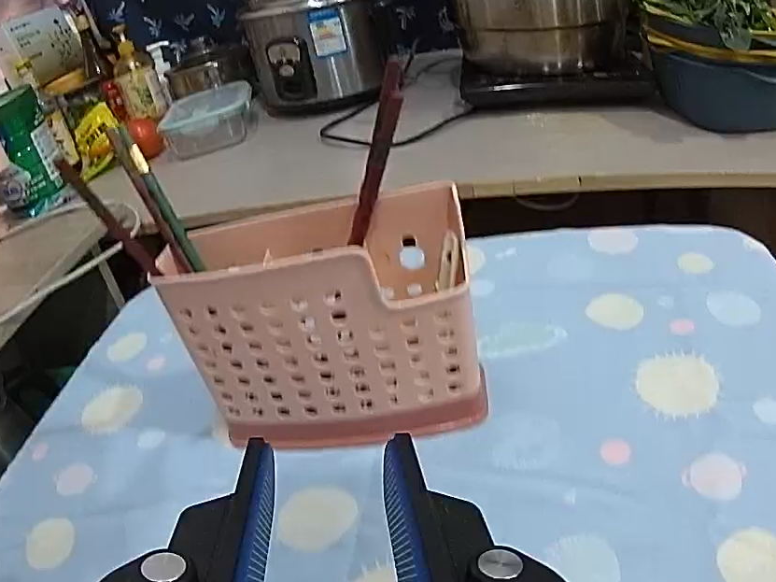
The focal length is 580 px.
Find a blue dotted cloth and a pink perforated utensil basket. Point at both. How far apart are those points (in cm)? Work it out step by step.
Blue dotted cloth: at (678, 430), depth ≈ 31.1 cm
Pink perforated utensil basket: at (320, 341), depth ≈ 33.9 cm
Gap across the image ≈ 23.2 cm
Depth gap = 33.9 - 31.1 = 2.8 cm
Straight-line distance = √(gap across the image² + depth gap²) = √(23.2² + 2.8²) = 23.4 cm
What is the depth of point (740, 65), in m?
0.487
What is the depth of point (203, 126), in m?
0.841
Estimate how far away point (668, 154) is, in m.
0.551
